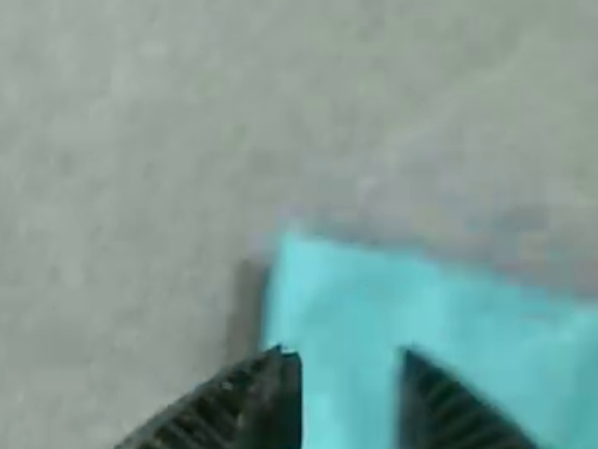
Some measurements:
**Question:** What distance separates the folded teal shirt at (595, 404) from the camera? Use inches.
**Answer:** roughly 10.3 inches

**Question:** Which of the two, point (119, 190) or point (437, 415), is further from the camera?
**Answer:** point (119, 190)

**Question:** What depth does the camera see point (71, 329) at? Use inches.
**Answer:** roughly 10.8 inches

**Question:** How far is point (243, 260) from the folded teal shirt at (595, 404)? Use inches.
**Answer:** roughly 5.3 inches

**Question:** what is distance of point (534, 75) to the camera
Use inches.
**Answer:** roughly 12.2 inches

